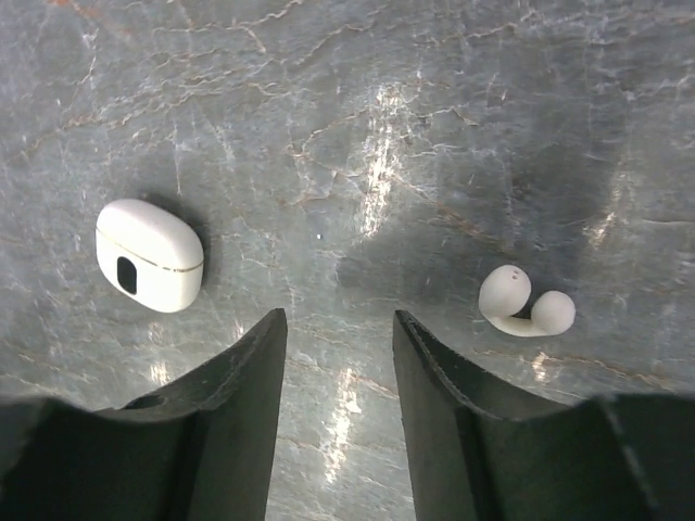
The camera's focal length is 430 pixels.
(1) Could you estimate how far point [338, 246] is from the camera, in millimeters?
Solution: 162 millimeters
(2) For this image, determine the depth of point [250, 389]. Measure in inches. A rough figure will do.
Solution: 4 inches
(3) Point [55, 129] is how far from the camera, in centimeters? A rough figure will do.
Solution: 21 centimeters
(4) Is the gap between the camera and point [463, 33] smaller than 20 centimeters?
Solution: yes
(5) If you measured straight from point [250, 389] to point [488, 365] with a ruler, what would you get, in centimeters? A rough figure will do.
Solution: 9 centimeters
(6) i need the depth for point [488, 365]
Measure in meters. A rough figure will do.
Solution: 0.15 meters
